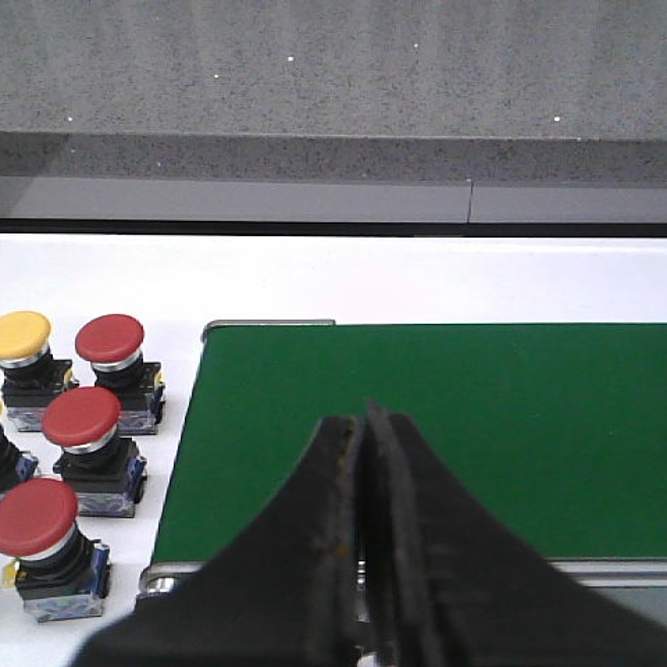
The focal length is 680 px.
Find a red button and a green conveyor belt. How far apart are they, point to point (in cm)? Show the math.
Red button: pixel (106, 339), depth ~ 39.0 cm
Green conveyor belt: pixel (563, 423), depth ~ 35.1 cm
Difference in the image plane ~ 25.2 cm
Depth difference = 39.0 - 35.1 = 3.9 cm
Total distance = sqrt(difference in the image plane**2 + depth difference**2) = sqrt(25.2**2 + 3.9**2) = 25.5 cm
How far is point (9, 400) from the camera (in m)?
0.414
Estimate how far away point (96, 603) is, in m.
0.342
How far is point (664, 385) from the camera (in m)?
0.370
